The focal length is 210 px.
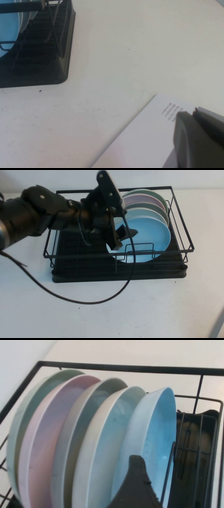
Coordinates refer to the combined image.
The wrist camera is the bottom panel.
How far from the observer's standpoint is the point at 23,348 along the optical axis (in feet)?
1.869

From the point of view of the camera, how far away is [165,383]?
1.362ft

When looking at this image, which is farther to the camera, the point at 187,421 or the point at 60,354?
the point at 60,354

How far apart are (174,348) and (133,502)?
0.457 metres

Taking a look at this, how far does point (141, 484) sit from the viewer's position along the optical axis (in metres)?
0.080

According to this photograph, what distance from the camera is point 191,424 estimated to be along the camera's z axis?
1.130 ft

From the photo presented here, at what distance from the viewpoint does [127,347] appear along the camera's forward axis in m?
0.514

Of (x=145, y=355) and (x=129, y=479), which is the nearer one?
(x=129, y=479)

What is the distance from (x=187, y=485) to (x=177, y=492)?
0.017m

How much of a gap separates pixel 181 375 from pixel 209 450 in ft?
0.545

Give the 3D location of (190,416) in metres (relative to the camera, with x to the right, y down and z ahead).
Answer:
(0.131, -0.017, 0.347)

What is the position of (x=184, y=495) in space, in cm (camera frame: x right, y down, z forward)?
(10.0, 9.2, 28.6)

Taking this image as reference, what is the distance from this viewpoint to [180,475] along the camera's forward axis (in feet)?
1.001

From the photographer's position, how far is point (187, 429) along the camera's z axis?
13.46 inches

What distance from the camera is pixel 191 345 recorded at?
1.471 feet

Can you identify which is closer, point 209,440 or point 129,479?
point 129,479

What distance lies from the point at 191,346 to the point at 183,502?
0.323 m
